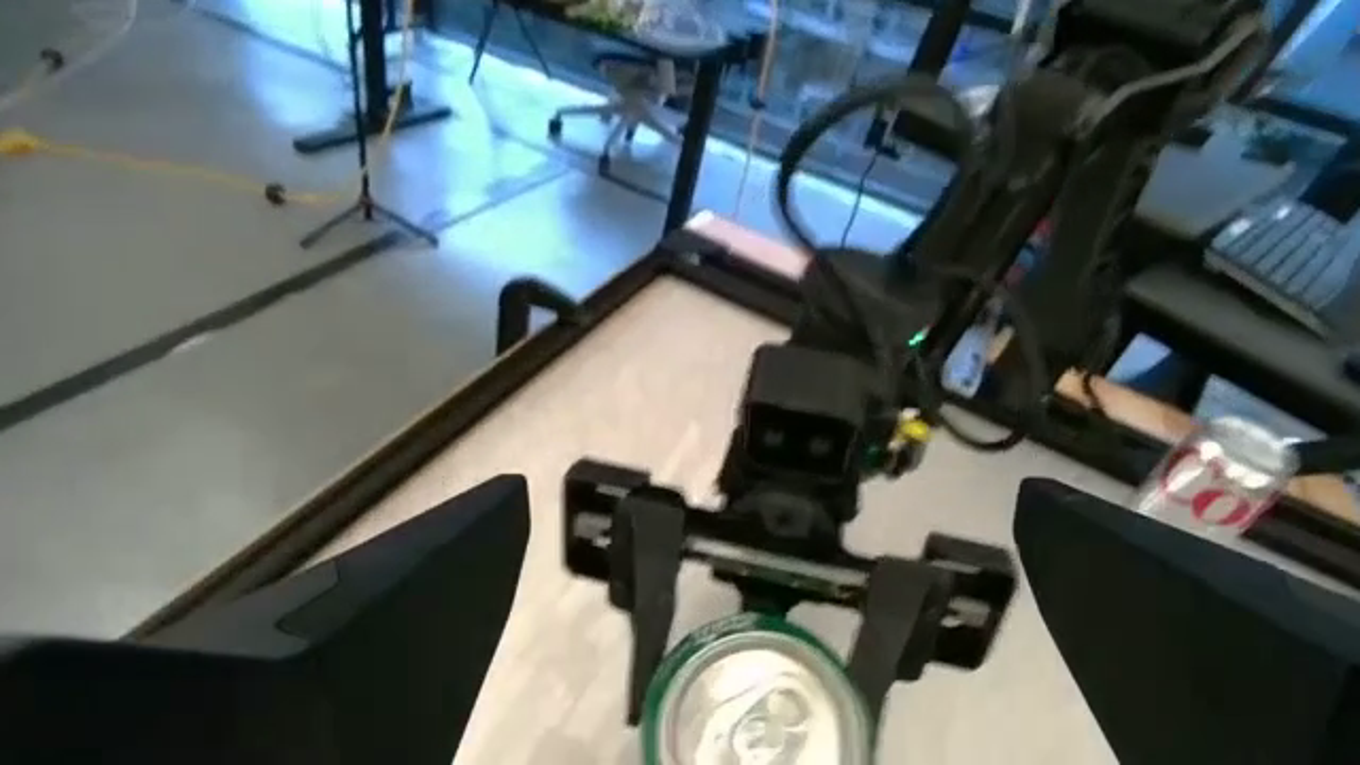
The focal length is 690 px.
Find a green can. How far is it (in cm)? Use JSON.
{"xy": [753, 698], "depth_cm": 18.9}
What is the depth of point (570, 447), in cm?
49.8
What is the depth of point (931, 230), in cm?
34.0
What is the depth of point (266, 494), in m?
1.37
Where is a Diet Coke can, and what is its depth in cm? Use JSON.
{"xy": [1216, 485], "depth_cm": 46.0}
